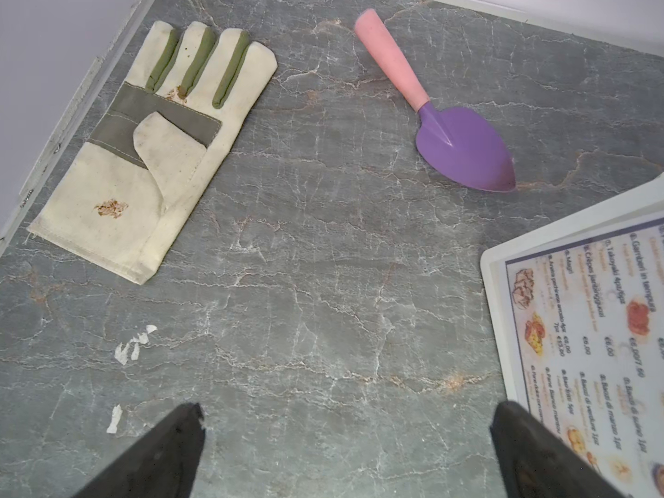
Report the distance the pink handle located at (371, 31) lies ahead of the fingertips along the gripper's heading.
11.6 inches
What lateral and vertical jog brings the TCP onto the line toward the pink handle?
1.2 inches right and 4.9 inches up
Tool tip moves 10 inches along its heading. Still short of the cream work glove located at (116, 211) afterwards? Answer yes or no.
No
Determine if the end effector, advanced 5 inches along its pointing direction, would still be short of the white food menu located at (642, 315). Answer yes or no.
No
sideways offset the white food menu vs gripper
5.7 inches right
How far do I need to slide sideways to line up with the cream work glove?
8.3 inches left
